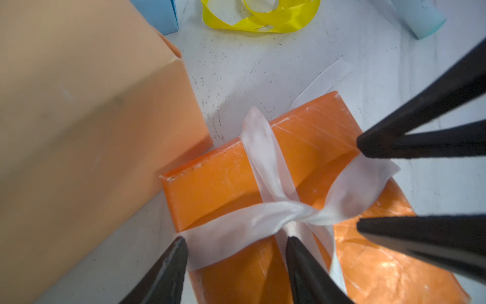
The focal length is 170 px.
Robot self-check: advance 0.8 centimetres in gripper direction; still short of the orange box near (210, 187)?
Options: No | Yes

Yes

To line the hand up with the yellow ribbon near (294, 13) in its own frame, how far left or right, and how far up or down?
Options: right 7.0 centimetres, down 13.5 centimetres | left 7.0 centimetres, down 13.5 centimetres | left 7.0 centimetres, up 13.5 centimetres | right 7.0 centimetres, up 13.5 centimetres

right 7.0 centimetres, up 13.5 centimetres

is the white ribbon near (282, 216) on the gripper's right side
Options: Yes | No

Yes

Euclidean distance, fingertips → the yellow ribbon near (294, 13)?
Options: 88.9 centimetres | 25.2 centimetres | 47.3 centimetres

25.2 centimetres

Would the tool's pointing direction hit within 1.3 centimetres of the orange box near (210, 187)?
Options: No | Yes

No

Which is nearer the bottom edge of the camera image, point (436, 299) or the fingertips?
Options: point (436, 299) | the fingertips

point (436, 299)

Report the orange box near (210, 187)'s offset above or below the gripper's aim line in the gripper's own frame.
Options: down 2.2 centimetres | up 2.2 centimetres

up 2.2 centimetres

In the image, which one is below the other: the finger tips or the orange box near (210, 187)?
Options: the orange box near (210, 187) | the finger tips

the finger tips

